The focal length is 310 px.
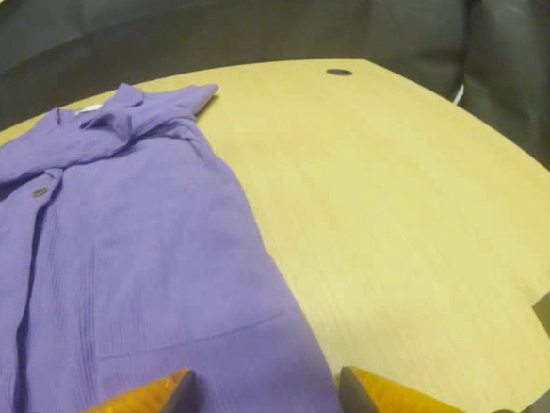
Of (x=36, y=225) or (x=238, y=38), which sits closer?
(x=36, y=225)

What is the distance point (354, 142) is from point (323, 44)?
488 mm

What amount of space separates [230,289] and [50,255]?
0.157 metres

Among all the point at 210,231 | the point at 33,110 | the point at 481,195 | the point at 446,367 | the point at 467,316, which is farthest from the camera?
the point at 33,110

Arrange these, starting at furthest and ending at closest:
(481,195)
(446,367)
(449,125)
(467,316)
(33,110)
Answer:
1. (33,110)
2. (449,125)
3. (481,195)
4. (467,316)
5. (446,367)

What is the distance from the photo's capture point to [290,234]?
0.222m

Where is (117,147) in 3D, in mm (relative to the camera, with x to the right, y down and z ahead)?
(-176, -79, 303)

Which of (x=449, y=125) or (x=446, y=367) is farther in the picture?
(x=449, y=125)

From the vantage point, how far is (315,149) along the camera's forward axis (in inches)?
12.47

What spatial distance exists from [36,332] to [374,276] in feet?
0.778

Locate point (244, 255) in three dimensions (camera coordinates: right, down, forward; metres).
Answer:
(-0.020, 0.036, 0.198)

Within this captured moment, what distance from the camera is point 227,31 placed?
572 mm

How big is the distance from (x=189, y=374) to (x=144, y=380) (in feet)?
0.101

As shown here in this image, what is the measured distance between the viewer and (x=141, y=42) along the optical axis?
53.9 centimetres

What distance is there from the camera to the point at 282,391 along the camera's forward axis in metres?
0.127

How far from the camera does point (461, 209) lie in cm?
23.9

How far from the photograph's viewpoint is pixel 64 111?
0.468 m

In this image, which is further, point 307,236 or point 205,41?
point 205,41

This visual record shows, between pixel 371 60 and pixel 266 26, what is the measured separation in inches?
11.06

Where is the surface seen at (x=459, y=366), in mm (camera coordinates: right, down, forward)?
(112, 104, 132)

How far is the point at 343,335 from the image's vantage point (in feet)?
0.516

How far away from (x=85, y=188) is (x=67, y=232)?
7.0 centimetres

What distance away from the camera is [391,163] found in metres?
0.295
